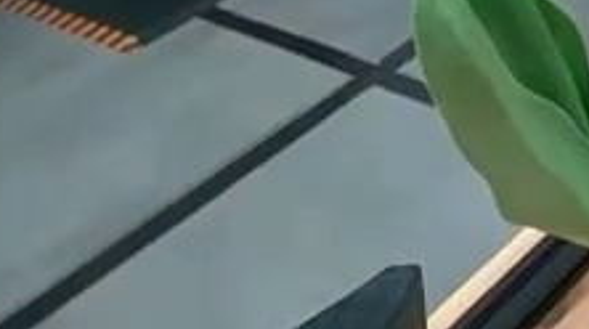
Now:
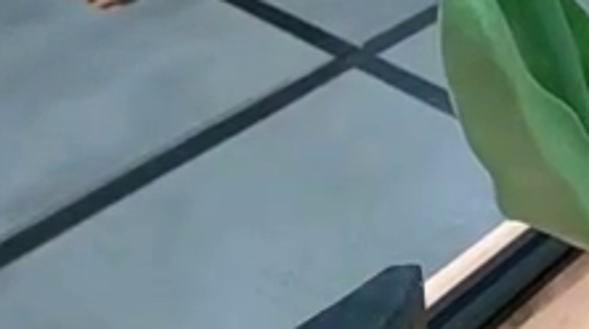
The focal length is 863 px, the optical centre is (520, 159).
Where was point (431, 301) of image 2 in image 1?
[462, 306]
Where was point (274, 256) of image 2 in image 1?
[312, 278]
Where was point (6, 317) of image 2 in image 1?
out of view
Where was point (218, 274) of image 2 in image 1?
[260, 302]
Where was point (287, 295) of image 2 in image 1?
hidden
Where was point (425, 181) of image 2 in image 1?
[454, 191]
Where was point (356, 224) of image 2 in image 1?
[390, 239]
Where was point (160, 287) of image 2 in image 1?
[204, 320]
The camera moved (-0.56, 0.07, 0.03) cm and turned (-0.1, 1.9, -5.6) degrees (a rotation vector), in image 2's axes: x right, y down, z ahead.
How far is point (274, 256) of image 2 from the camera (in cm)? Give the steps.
Same point in image 1: (312, 278)
Lens distortion: small
With the camera's turn undone = (312, 278) rotated by (0.1, -1.9, 5.6) degrees = (271, 255)
Disparity in x = 271 − 274 = -3 px, too small to triangulate
Estimated depth ≈ 160.9 cm
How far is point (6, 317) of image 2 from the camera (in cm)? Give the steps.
Same point in image 1: out of view, so can't triangulate
Estimated depth ≈ 148.8 cm
